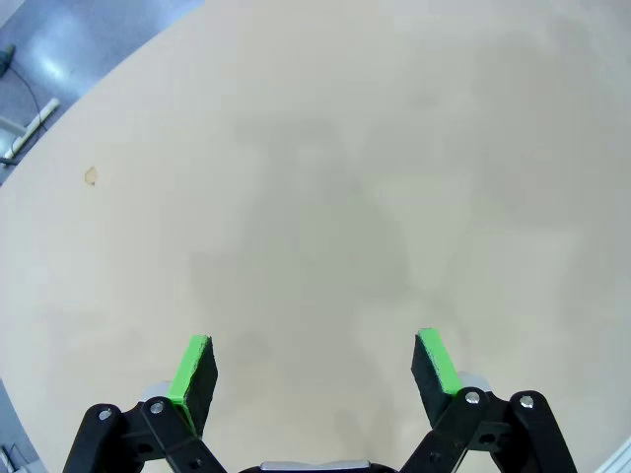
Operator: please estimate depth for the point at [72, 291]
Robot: 0.279 meters
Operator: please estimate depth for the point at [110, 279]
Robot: 0.275 meters
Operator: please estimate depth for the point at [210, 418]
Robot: 0.253 meters
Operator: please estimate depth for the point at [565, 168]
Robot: 0.244 meters
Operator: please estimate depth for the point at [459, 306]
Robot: 0.243 meters
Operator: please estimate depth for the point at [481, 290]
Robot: 0.242 meters
